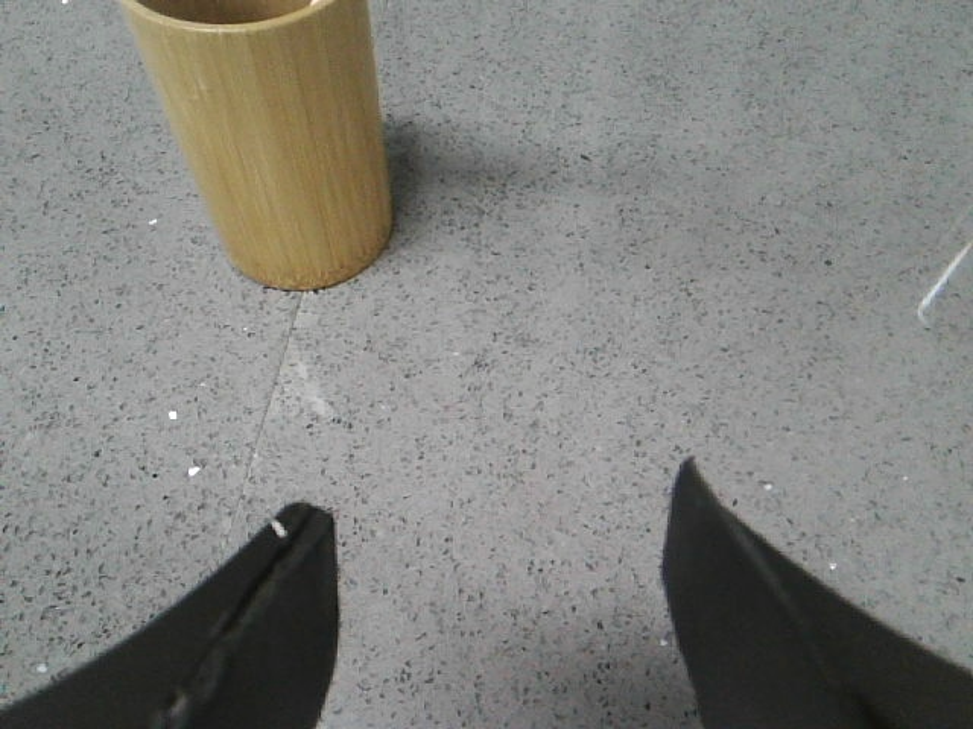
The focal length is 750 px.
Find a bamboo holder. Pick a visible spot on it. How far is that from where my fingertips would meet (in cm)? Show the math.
Where the fingertips would meet: at (501, 552), depth ≈ 11.7 cm
Bamboo holder: at (265, 82), depth ≈ 24.5 cm
Forward = object depth - fingertip depth = 24.5 - 11.7 = 12.8 cm
Right of the fingertips ≈ -7.3 cm
Down from the fingertips ≈ -11.8 cm
Straight-line distance = sqrt(forward^2 + right^2 + down^2) = sqrt(12.8^2 + (-7.3)^2 + (-11.8)^2) = 18.9 cm
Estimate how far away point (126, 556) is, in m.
0.273
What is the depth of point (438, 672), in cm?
25.2
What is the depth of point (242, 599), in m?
0.084
